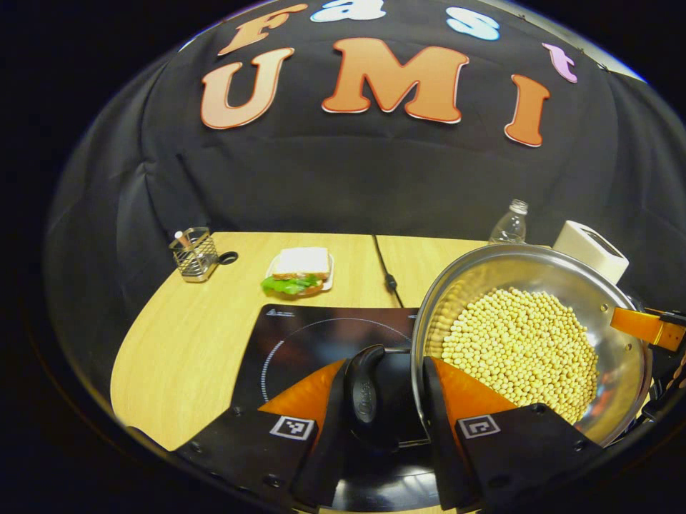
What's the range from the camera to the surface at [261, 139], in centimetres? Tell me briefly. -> In camera coordinates, the surface at [261, 139] has a depth of 56.4 cm.
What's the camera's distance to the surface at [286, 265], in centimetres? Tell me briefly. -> The estimated depth of the surface at [286, 265] from the camera is 45.7 cm.
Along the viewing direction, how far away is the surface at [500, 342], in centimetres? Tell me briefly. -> Along the camera's viewing axis, the surface at [500, 342] is 16.6 cm out.
